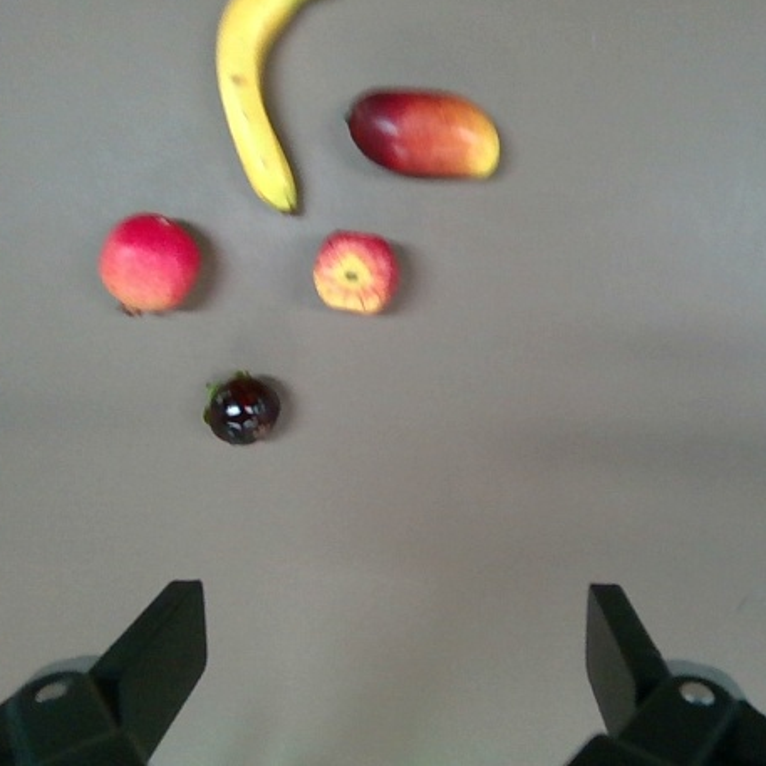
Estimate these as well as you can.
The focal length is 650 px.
Estimate the true distance between the banana at <260, 7> and the plain red round fruit at <150, 255>.

213 mm

Estimate the apple at <354, 272>'s real width, not how big it looks in the image.

66 mm

For the plain red round fruit at <150, 255>, is its width over 50 mm?

yes

